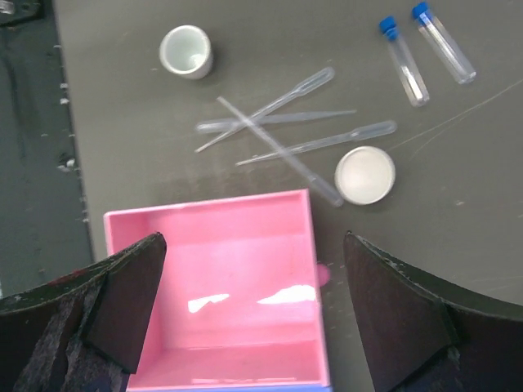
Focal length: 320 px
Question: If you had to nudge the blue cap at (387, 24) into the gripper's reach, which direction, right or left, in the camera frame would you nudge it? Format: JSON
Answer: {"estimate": "left"}

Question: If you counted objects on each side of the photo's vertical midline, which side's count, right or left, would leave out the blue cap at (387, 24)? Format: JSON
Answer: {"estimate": "left"}

